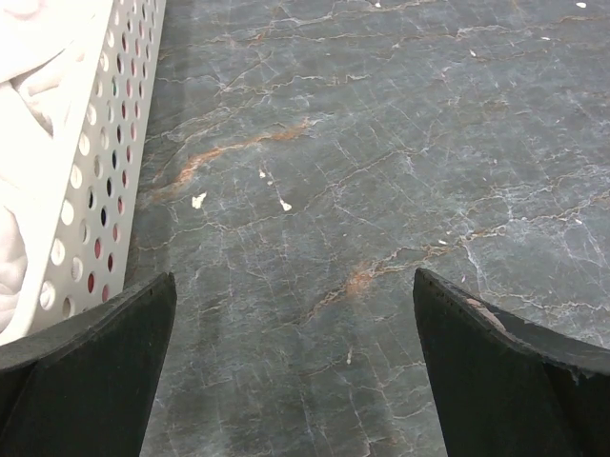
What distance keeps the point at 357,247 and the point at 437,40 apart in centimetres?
17.4

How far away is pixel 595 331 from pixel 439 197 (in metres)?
0.099

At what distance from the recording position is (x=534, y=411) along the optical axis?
74 millimetres

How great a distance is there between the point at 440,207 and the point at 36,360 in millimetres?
201

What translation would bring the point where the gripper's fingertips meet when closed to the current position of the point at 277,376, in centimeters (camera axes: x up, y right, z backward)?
(-4.7, -0.8, -3.5)

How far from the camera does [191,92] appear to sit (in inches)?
10.20

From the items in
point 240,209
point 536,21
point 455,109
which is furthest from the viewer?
point 536,21

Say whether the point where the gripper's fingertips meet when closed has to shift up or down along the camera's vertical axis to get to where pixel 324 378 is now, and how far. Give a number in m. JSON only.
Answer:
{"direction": "down", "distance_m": 0.048}

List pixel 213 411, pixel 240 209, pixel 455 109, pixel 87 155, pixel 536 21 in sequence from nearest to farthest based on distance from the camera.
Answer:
pixel 87 155, pixel 213 411, pixel 240 209, pixel 455 109, pixel 536 21

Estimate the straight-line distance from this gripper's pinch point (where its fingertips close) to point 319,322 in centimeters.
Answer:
5.5

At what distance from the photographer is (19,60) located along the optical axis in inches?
6.08

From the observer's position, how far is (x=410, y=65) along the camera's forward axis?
10.95 inches

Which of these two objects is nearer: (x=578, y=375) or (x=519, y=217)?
(x=578, y=375)

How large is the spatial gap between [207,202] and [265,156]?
4.4 cm

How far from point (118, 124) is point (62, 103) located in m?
0.041

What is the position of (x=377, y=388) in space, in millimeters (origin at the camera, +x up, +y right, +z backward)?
(-72, 32, -183)

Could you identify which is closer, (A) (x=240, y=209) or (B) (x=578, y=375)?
(B) (x=578, y=375)

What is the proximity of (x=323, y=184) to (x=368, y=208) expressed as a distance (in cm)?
2.8

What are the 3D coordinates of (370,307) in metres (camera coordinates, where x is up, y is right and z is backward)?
(-0.038, 0.032, -0.200)

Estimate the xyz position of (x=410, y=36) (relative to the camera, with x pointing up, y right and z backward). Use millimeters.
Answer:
(136, 74, -291)

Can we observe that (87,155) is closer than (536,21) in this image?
Yes

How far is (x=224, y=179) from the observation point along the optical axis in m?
0.231

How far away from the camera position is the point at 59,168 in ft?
0.442

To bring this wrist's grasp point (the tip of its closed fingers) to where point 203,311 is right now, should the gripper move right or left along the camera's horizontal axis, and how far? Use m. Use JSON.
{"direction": "left", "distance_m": 0.044}

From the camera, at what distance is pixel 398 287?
8.10 inches

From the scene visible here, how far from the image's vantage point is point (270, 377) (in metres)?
0.184

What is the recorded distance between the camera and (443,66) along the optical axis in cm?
27.9
